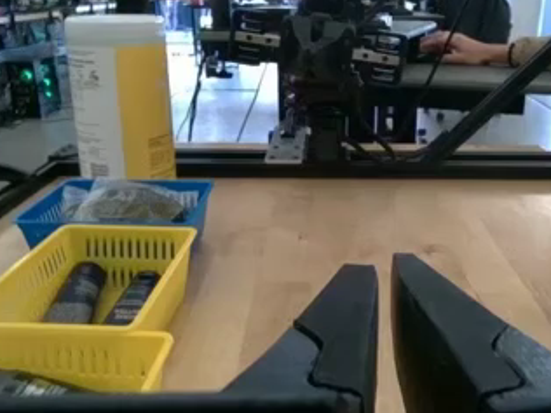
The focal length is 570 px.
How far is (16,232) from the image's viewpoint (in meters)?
0.589

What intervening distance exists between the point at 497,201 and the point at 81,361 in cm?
49.7

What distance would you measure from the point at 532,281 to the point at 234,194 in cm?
35.3

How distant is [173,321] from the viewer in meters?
0.436

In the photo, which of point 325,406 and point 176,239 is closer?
point 325,406

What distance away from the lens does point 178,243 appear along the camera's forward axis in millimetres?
459

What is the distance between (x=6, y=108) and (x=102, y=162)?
401.5cm

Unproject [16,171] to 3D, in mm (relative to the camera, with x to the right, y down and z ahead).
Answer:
(-303, -42, 693)

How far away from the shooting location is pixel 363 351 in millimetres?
68

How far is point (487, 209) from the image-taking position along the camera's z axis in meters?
0.624

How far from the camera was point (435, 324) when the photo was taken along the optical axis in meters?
0.075

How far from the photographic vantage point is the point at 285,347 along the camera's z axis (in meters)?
0.070

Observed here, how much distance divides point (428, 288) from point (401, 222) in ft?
1.718

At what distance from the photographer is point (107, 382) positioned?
330 mm

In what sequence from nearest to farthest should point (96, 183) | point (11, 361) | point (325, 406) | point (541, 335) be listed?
1. point (325, 406)
2. point (11, 361)
3. point (541, 335)
4. point (96, 183)

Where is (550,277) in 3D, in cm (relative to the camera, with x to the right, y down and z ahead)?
(24.0, 6.3, 47.5)

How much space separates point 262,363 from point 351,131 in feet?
2.437

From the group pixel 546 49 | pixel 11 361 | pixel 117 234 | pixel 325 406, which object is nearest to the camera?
pixel 325 406

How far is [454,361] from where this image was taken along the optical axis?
0.218 feet

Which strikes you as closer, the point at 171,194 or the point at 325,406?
the point at 325,406

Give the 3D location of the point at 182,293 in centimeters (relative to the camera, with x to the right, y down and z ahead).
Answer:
(-7.0, 6.7, 44.8)
